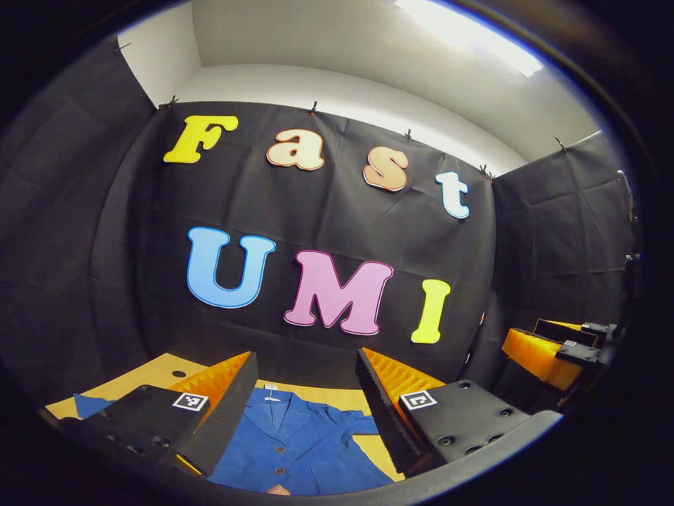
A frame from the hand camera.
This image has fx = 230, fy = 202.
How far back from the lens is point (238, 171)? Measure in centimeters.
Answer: From the viewpoint of this photo, point (238, 171) is 78.0 cm away.
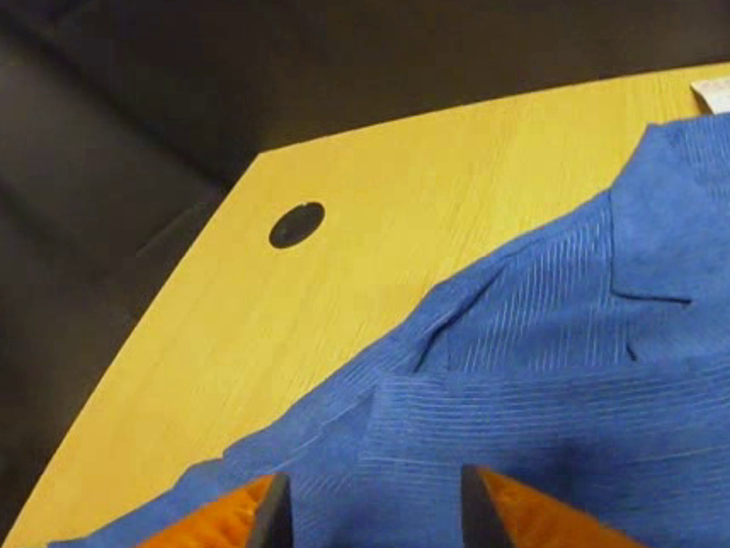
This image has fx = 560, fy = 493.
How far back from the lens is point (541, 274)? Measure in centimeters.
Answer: From the viewpoint of this photo, point (541, 274) is 28.0 cm away.
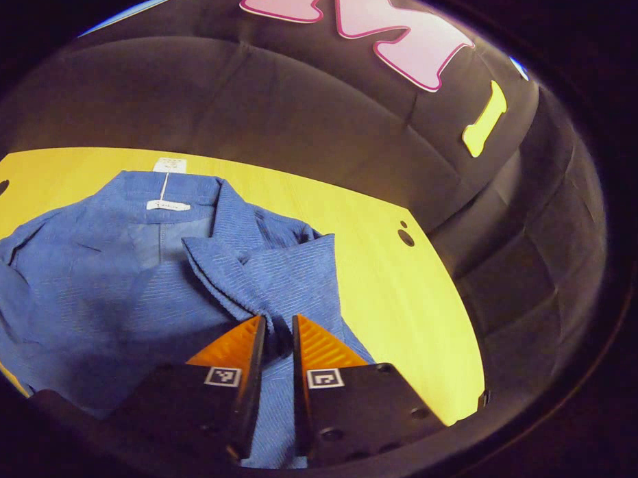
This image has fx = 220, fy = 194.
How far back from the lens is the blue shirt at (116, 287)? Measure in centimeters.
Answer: From the viewpoint of this photo, the blue shirt at (116, 287) is 12.7 cm away.
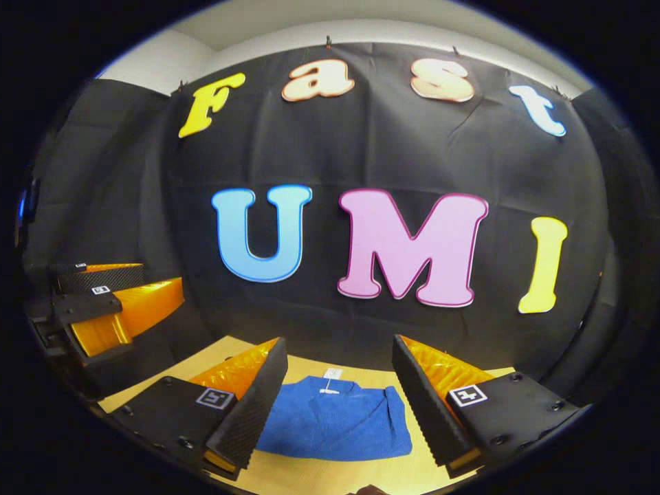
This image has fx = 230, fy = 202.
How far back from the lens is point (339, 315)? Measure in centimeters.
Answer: From the viewpoint of this photo, point (339, 315) is 59.5 cm away.
